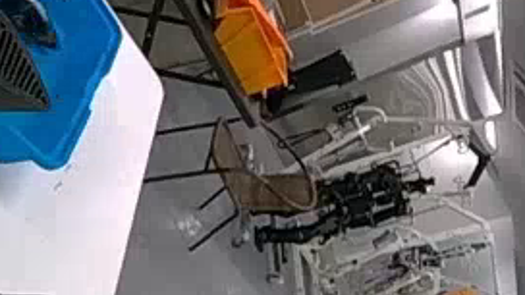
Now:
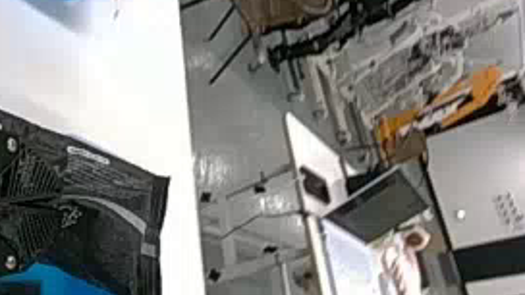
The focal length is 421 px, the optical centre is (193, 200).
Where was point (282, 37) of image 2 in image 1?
[271, 220]
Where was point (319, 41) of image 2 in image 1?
[304, 232]
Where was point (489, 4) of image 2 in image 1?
[463, 233]
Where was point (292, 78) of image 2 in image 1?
[274, 260]
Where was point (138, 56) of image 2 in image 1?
[69, 232]
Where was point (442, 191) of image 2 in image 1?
out of view
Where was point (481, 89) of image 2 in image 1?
out of view
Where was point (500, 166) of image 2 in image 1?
out of view
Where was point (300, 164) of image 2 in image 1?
out of view
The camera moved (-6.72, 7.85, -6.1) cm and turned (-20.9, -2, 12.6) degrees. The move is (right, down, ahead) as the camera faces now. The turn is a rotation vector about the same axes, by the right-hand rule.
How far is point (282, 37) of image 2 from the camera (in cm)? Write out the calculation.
In image 1: (271, 220)
Lens distortion: small
Without the rotation = (271, 220) rotated by (20.9, 2, -12.6) degrees = (276, 42)
Disparity in x = 276 - 282 = -6 px, too small to triangulate
Depth by eye ≈ 363.6 cm
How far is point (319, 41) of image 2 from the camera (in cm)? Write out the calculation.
In image 1: (304, 232)
Lens distortion: small
Without the rotation = (304, 232) rotated by (20.9, 2, -12.6) degrees = (313, 47)
Disparity in x = 313 - 319 = -6 px, too small to triangulate
Depth by eye ≈ 315.3 cm
